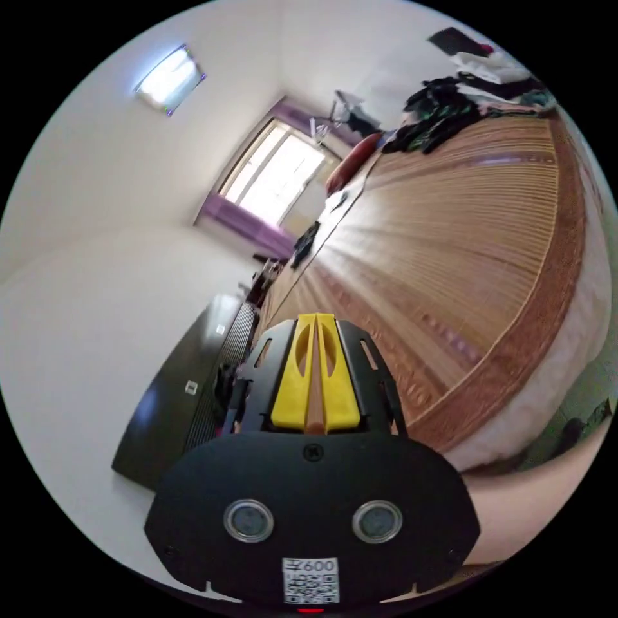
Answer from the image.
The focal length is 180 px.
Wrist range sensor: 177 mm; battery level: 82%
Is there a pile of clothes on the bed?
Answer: Yes, there is a pile of clothes on the bed.
Out of the red pillow seen at (351, 164) and the woven bamboo mat seen at (463, 257), which one is the farther away?
Answer: the red pillow
Work out how far the surface at (248, 253) is from the camera's viewpoint.
Answer: 5.28 m
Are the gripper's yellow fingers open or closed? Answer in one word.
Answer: Closed
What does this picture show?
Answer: A fisheye view of a bedroom with a mat-covered bed, a pile of clothes and a bright window, with a black and yellow gripper in the foreground.
Find the distance between the surface at (275, 153) and the camera.
Answer: 4.19 m
Which is at a greater distance from the camera, the surface at (161, 381) or the surface at (283, 233)?
Answer: the surface at (283, 233)
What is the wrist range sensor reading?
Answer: 177 mm
